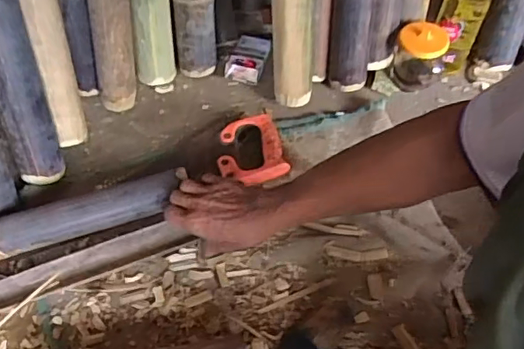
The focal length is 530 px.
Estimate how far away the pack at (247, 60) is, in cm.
93.3
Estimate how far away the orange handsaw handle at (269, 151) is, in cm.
82.5
